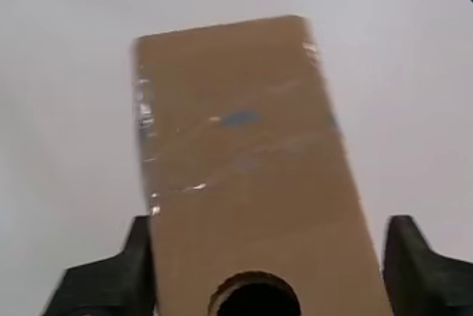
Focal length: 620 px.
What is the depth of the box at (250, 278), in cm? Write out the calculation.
Actual size: about 4.9 cm
Opposite edges: (158, 290), (377, 263)
Apparent size = sqrt((377 - 158)^2 + (290 - 263)^2) = 221 px
Distance = focal length * actual size / apparent size = 620 * 4.9 / 221 = 13.7 cm
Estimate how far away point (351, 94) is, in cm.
46.6
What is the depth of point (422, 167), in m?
0.432
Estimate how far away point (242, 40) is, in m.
0.171
